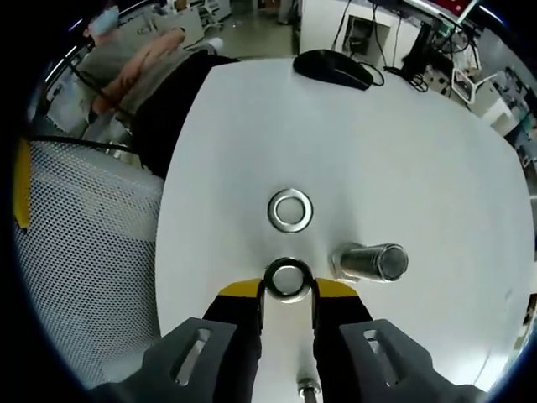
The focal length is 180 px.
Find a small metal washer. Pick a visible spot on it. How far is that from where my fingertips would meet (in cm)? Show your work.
Where the fingertips would meet: at (296, 275), depth ≈ 12.8 cm
Small metal washer: at (288, 193), depth ≈ 14.6 cm
Forward = object depth − fingertip depth = 14.6 − 12.8 = 1.8 cm
Right of the fingertips ≈ -0.6 cm
Down from the fingertips ≈ -6.3 cm
Distance = √(forward² + right² + down²) = √(1.8² + (-0.6)² + (-6.3)²) = 6.6 cm
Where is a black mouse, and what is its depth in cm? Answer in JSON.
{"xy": [329, 66], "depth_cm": 17.2}
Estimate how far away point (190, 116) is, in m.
0.183
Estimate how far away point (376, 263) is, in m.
0.068
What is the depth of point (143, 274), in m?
0.143
